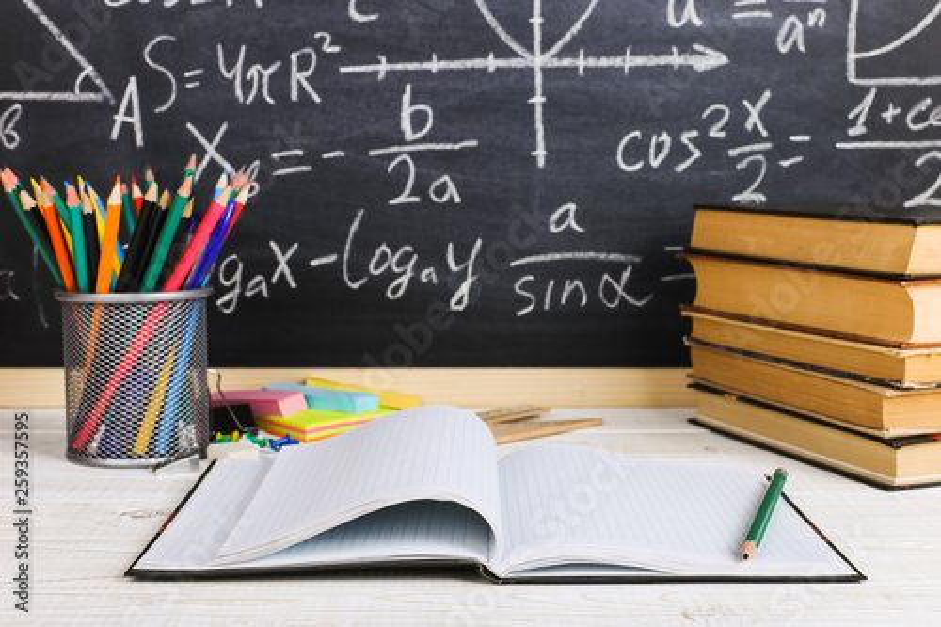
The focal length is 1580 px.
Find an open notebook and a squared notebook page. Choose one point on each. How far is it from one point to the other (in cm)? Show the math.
Open notebook: pixel (478, 513), depth ≈ 69.8 cm
Squared notebook page: pixel (648, 514), depth ≈ 75.0 cm
Difference in the image plane ≈ 8.1 cm
Depth difference = 75.0 − 69.8 = 5.2 cm
Total distance = √(difference in the image plane² + depth difference²) = √(8.1² + 5.2²) = 9.6 cm
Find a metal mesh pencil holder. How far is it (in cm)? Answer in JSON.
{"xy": [134, 377], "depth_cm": 85.4}
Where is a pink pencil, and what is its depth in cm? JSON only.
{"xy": [119, 375], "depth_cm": 85.2}
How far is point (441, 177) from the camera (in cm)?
102.8
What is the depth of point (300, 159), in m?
1.024
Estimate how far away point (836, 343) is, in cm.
87.4
